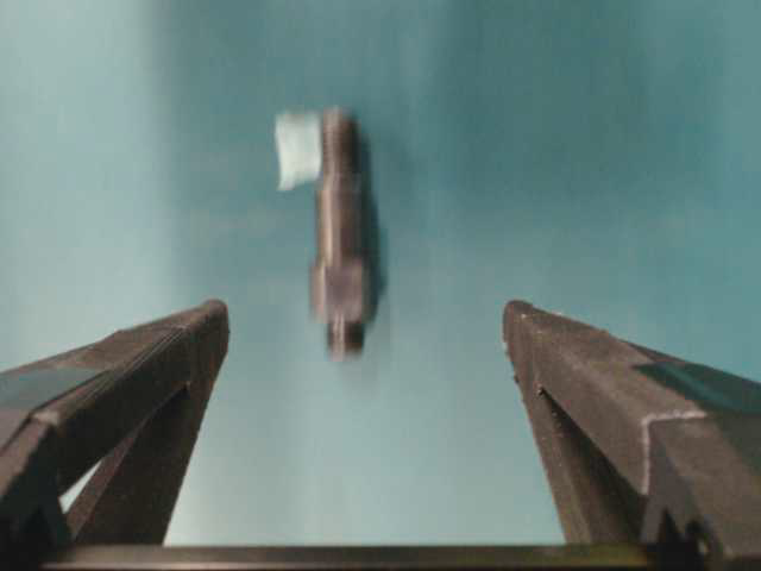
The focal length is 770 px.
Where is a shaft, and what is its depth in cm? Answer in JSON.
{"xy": [339, 231], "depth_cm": 21.5}
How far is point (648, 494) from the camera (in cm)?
8.3
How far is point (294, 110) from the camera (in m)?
0.216
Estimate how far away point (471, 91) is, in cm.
21.9
